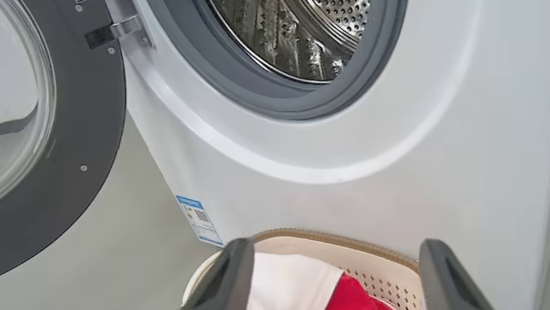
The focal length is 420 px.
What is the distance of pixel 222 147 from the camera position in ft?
1.93

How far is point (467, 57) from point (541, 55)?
54mm

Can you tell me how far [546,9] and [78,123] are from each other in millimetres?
492

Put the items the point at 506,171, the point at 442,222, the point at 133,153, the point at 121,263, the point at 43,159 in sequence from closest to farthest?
the point at 506,171, the point at 442,222, the point at 43,159, the point at 121,263, the point at 133,153

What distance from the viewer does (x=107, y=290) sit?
790mm

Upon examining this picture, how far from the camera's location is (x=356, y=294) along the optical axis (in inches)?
18.47

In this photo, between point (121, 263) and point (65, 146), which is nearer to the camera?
point (65, 146)

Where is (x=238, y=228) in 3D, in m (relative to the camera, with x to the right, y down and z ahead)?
(-0.059, 0.120, 0.689)

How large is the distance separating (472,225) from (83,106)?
18.15 inches

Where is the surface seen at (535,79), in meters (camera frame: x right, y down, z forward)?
(0.192, -0.056, 0.294)

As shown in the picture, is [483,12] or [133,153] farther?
[133,153]

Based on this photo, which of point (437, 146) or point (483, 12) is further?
point (437, 146)

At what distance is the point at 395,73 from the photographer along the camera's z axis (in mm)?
385

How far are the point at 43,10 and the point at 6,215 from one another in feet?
0.76

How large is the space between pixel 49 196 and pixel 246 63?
0.941 feet

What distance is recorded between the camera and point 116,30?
1.773 ft

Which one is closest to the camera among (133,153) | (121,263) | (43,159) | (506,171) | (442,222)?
(506,171)

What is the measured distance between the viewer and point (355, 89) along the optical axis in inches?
16.46

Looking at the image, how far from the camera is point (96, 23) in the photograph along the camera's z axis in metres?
0.52

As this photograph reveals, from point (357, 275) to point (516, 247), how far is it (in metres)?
0.21

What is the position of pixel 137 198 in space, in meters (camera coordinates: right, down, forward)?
(-0.330, 0.107, 1.050)

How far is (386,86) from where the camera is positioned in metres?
0.40

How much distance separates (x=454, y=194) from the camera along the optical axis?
0.40 m
